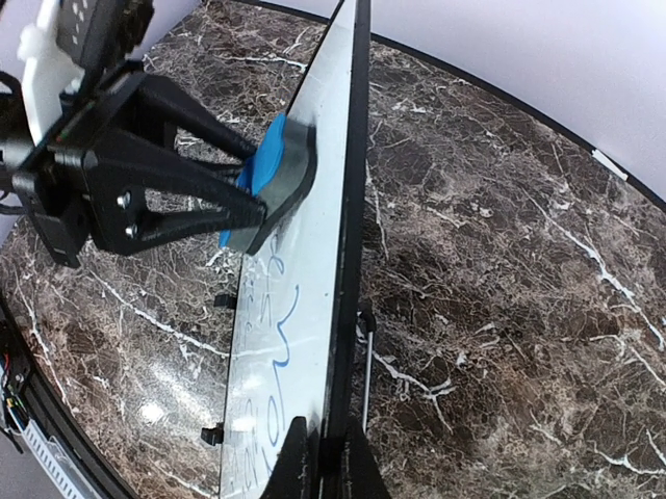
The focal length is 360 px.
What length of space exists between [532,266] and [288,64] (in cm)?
42.8

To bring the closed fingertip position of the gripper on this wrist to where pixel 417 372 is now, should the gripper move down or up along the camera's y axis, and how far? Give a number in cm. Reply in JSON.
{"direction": "down", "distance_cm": 7.2}

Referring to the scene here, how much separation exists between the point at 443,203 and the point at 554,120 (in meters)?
0.224

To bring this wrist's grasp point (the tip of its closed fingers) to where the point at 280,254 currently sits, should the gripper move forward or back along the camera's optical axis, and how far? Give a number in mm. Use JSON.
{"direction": "forward", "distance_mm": 83}

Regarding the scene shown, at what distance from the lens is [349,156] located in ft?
0.334

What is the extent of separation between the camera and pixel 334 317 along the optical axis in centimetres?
8.9

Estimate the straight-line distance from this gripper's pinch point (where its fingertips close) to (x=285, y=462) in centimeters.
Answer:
2.6

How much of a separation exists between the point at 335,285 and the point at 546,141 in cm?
43.7

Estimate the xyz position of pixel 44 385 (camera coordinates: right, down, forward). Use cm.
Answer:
(-41.7, 20.1, 39.4)

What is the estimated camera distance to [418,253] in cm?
37.3

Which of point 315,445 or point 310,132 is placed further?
point 310,132

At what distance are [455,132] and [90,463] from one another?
0.649 meters

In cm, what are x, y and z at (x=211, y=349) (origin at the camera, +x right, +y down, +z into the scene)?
(-12.5, 11.1, 37.6)

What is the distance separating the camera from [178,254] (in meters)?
0.416

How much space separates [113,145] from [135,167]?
0.044 ft

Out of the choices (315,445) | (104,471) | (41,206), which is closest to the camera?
(315,445)

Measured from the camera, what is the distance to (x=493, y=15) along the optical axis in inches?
13.13

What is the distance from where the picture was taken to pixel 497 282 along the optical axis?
13.79 inches

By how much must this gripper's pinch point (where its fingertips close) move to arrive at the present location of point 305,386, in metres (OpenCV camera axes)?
(-0.006, -0.011, 0.008)

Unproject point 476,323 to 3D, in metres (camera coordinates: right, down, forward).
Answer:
(0.158, 0.076, 0.342)

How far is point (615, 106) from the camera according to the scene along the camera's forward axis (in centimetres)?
31.0

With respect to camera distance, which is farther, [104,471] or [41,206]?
[104,471]

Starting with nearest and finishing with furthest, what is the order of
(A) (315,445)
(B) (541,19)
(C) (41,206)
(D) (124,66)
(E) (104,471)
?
(A) (315,445) < (C) (41,206) < (D) (124,66) < (B) (541,19) < (E) (104,471)

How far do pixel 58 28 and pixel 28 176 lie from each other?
0.056m

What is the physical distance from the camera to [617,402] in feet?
0.936

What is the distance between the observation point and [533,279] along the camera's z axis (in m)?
0.344

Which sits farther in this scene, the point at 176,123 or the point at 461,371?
the point at 461,371
